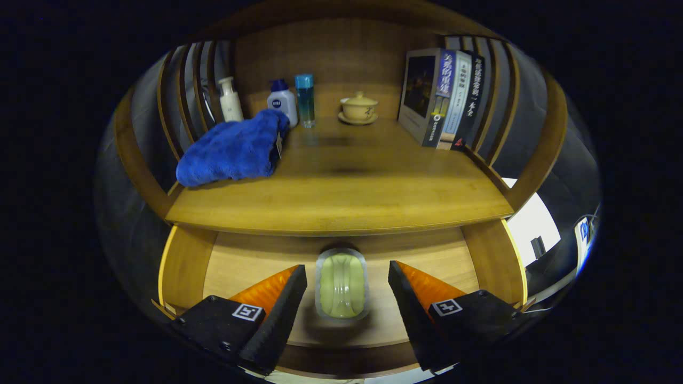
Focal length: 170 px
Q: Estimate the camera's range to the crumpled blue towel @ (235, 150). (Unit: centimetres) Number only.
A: 17.7
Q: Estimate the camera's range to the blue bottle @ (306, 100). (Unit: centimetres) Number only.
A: 29.5
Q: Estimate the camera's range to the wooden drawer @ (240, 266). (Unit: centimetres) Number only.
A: 24.1
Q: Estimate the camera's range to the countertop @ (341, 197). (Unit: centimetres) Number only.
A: 19.5
